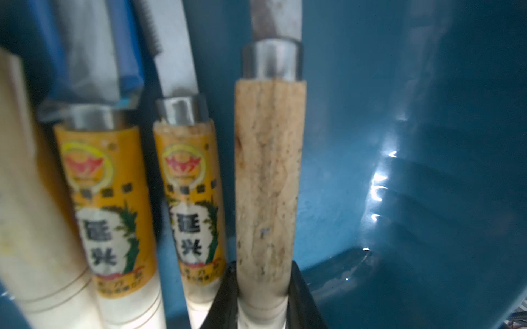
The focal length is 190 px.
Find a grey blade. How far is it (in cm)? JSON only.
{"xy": [162, 14], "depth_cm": 5.4}
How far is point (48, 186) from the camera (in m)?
0.06
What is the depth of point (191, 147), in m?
0.06
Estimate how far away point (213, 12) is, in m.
0.07
